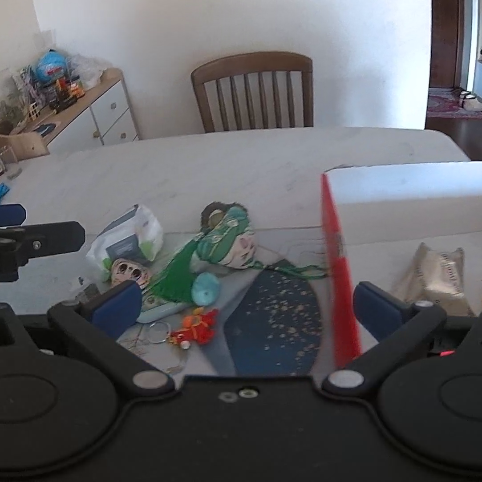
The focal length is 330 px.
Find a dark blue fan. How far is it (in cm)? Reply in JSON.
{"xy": [279, 317], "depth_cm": 33.5}
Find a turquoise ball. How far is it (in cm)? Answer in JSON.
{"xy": [205, 289], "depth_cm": 34.9}
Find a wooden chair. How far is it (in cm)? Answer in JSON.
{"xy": [252, 91], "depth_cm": 124.4}
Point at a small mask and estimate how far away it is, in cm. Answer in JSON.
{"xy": [130, 271], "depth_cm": 37.2}
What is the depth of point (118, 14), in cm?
109.3
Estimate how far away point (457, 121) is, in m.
2.219
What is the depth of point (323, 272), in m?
0.374
